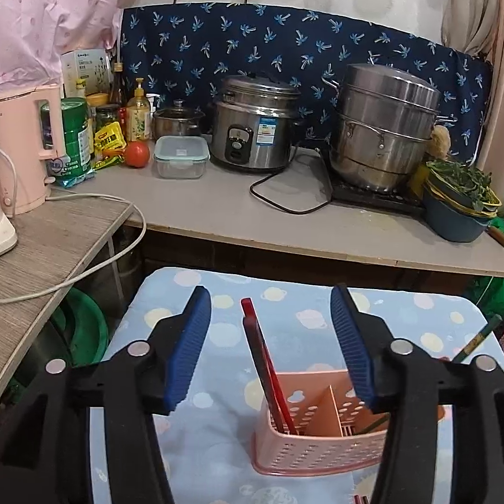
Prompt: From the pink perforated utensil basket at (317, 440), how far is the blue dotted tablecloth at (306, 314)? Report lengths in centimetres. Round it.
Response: 30 cm

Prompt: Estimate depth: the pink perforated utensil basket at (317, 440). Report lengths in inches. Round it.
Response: 7 in

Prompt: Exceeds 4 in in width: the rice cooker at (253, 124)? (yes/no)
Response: yes

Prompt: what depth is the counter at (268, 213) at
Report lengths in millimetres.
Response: 671 mm

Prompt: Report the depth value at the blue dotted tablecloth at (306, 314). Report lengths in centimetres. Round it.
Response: 47 cm

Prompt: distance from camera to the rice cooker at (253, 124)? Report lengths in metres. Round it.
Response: 0.76 m

